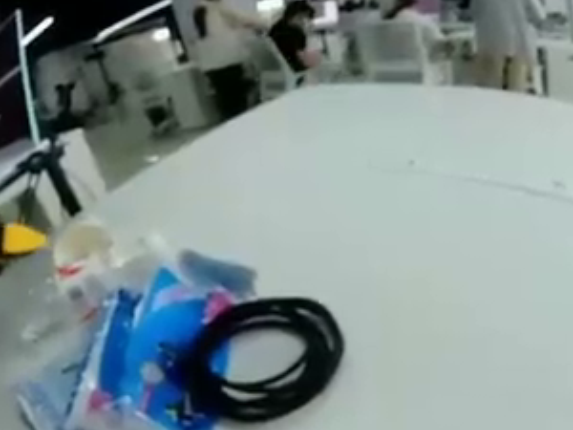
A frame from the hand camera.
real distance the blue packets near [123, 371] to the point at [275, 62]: 306.5 centimeters
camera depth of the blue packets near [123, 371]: 22.9 centimeters
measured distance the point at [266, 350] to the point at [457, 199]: 27.9 centimeters
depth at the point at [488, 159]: 51.4 centimeters
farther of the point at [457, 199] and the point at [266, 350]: The point at [457, 199]
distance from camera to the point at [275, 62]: 300.4 centimeters
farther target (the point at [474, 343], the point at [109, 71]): The point at [109, 71]
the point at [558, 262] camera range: 30.1 centimeters
